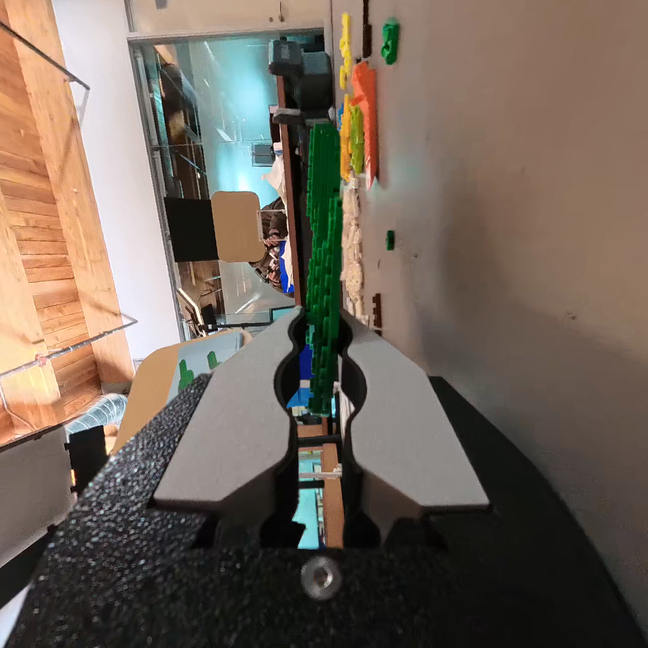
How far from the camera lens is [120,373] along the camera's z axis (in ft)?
13.201

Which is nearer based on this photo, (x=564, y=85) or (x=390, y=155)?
(x=564, y=85)

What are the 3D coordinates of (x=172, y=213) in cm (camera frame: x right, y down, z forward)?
(-69.7, -49.8, 155.3)

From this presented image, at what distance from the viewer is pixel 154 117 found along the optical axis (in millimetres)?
3696

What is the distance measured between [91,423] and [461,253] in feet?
10.972

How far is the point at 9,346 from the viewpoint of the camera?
2660 mm

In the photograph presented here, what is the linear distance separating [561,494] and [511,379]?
25mm

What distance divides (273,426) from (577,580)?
6.0cm

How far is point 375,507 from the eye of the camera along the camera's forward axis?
0.225 feet

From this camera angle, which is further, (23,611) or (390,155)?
(390,155)

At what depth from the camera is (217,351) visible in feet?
1.804

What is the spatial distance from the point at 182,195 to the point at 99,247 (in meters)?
1.095

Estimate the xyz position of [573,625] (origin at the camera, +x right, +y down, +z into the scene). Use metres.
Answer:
(0.036, 0.043, 0.046)

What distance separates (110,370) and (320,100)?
4437mm

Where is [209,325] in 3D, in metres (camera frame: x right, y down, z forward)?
(-0.609, 0.015, 1.759)

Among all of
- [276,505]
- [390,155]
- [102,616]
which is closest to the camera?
[102,616]

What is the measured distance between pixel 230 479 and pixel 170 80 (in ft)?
15.392

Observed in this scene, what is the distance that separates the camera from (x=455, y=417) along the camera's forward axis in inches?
3.20

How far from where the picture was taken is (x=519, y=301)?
76 mm

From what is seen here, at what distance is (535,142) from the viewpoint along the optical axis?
0.228 ft

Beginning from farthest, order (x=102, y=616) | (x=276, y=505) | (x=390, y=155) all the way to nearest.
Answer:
(x=390, y=155), (x=276, y=505), (x=102, y=616)

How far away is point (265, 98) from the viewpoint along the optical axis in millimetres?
3717

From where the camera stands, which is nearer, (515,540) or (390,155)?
(515,540)
